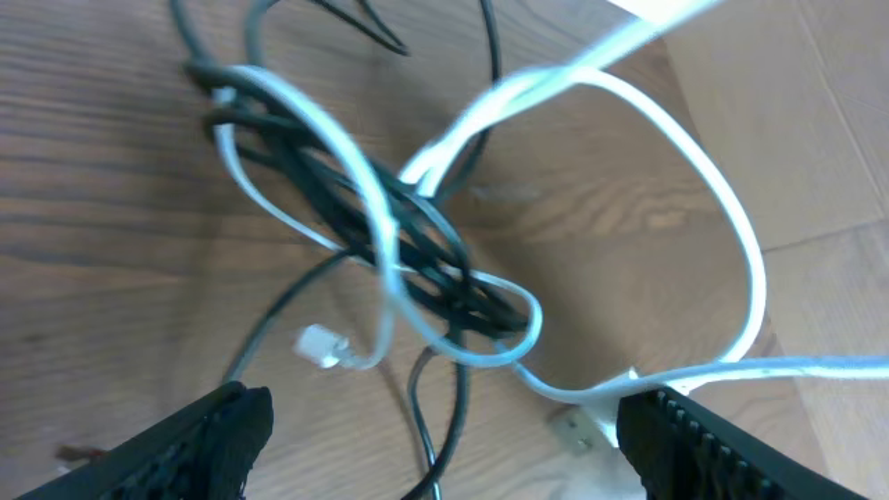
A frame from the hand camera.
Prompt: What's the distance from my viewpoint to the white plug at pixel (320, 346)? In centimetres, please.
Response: 24.2

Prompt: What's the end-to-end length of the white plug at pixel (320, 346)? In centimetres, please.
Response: 2.7

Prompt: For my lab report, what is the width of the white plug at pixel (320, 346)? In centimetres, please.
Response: 1.8

